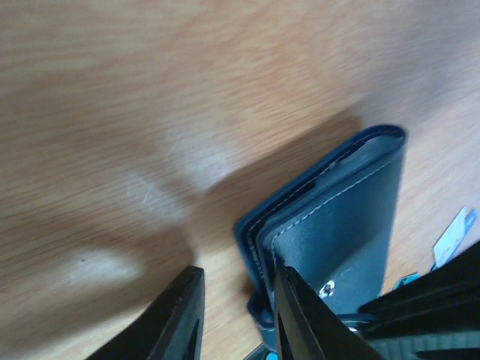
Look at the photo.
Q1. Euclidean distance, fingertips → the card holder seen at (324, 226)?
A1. About 3.5cm.

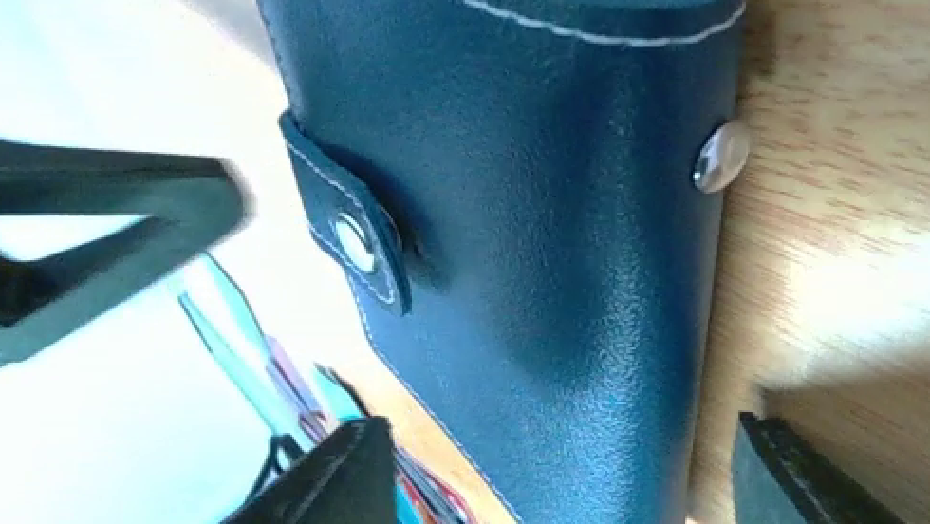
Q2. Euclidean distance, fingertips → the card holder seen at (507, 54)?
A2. About 5.7cm.

